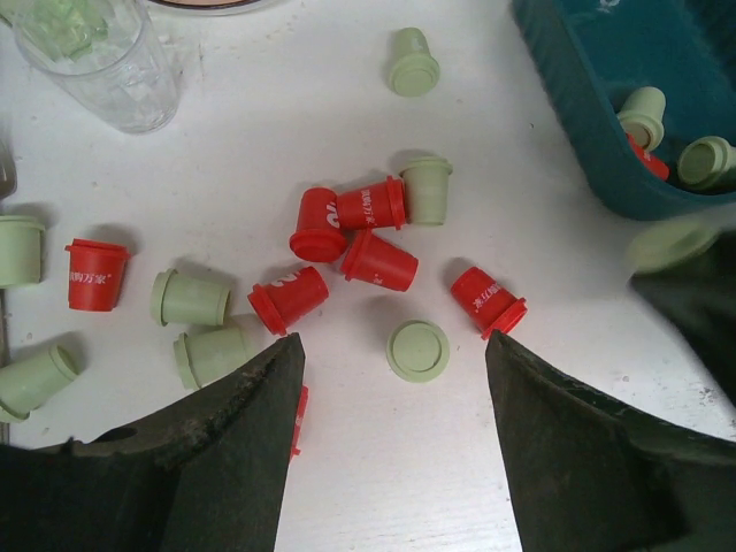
Operator: How far is point (x=139, y=156) from where the picture was taken in inches? A rough figure will do.
Robot: 13in
Operator: How far is point (x=40, y=396) from where the picture was taken in inches? A rough figure will do.
Robot: 10in
Operator: How far is point (x=224, y=186) from where the picture was taken in inches? A rough figure will do.
Robot: 12in
Operator: How far is point (x=621, y=86) from where the picture was taken in inches? A rough figure will do.
Robot: 14in
Operator: How far is point (x=97, y=98) from where the picture was taken in inches? A rough figure will do.
Robot: 11in
Operator: How far is point (x=223, y=82) from where the picture was taken in inches? A rough figure will do.
Robot: 13in
